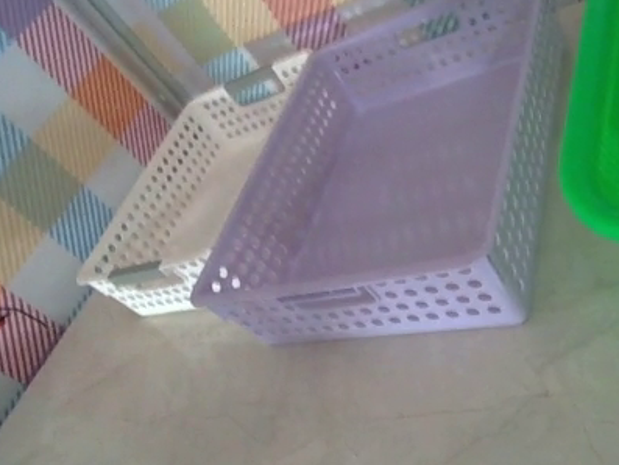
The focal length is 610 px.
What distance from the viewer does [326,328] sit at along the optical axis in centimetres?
45.9

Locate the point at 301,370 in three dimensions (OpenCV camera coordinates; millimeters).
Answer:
(-6, 109, 480)

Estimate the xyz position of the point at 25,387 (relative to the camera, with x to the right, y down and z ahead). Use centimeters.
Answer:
(-35.8, 19.8, 79.2)

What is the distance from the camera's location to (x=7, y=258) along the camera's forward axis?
2.600 feet

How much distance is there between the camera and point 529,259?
15.54 inches

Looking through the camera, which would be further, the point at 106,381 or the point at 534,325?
the point at 106,381

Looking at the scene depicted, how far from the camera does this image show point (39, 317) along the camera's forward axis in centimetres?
81.4

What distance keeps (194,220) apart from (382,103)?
26.6 cm

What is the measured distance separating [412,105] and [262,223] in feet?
0.692

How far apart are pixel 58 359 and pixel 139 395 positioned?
20.4 cm

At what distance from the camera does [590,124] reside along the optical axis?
0.331 m

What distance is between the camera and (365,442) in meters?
0.397

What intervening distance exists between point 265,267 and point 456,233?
172mm

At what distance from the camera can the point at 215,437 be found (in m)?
0.487

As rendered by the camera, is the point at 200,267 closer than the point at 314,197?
Yes

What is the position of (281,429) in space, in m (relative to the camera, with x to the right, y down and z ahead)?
(-0.021, 0.147, 0.450)

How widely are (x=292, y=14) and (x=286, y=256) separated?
0.361 m

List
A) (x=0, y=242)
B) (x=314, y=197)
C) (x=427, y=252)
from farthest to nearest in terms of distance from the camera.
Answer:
(x=0, y=242) → (x=314, y=197) → (x=427, y=252)

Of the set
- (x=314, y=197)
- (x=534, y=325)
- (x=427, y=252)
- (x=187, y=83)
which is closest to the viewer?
(x=534, y=325)

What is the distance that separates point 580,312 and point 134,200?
0.510m

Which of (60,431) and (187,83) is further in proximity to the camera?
(187,83)

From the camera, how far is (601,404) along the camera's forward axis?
0.318 m

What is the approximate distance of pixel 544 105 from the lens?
1.527ft
